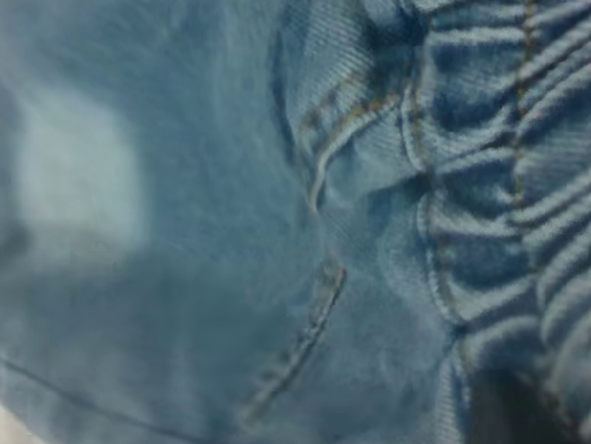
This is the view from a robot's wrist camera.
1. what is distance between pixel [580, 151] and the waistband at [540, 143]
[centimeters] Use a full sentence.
The vector from pixel [580, 151] to the waistband at [540, 143] has a length of 0.6 cm.
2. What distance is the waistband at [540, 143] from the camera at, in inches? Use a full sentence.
Seen from the camera, the waistband at [540, 143] lies at a depth of 4.7 in.
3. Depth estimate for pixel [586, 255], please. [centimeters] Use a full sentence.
Seen from the camera, pixel [586, 255] lies at a depth of 11.4 cm.
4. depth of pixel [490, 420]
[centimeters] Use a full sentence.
Seen from the camera, pixel [490, 420] lies at a depth of 11.2 cm.
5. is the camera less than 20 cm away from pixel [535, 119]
yes
